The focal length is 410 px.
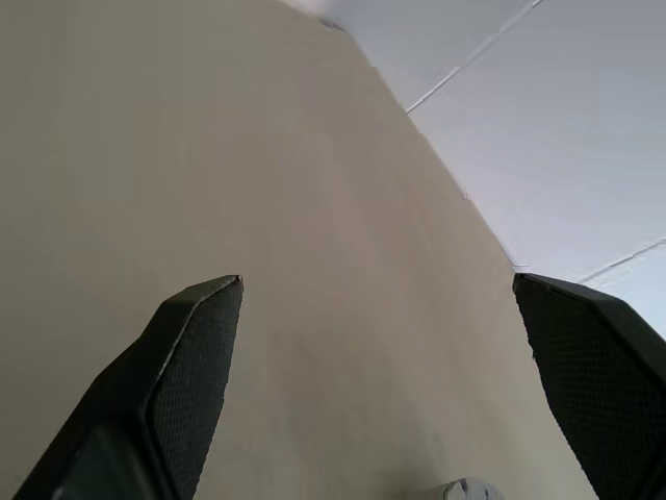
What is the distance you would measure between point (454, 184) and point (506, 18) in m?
0.241

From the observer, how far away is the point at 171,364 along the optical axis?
0.063 metres

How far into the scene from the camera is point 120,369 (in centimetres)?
6.2

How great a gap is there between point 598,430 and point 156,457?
0.242ft

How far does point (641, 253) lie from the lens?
1.828 feet

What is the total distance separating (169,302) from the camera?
7.6 centimetres

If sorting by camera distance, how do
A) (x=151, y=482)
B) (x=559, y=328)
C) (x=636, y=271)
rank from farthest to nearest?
1. (x=636, y=271)
2. (x=559, y=328)
3. (x=151, y=482)

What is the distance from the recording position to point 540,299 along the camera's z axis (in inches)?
3.56

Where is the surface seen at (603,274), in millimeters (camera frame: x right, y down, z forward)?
(388, 32, 587)

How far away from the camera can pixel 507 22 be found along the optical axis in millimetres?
564

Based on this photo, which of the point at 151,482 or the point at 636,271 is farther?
the point at 636,271

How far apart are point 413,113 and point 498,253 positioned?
0.862ft

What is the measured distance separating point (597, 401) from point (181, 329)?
73 millimetres

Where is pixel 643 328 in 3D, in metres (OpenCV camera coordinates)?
(0.052, 0.013, 0.068)

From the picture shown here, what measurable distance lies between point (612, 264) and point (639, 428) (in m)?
0.623

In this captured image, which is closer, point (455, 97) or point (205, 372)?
point (205, 372)

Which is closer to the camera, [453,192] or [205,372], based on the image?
[205,372]

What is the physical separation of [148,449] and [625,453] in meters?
0.074

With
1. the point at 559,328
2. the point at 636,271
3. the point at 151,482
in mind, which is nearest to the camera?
the point at 151,482

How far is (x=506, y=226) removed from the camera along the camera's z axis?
641mm

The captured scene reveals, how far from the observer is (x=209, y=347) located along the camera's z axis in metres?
0.081

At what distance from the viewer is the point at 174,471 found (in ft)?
0.207

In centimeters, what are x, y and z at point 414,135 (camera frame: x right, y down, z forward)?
(12.8, -18.4, 65.1)
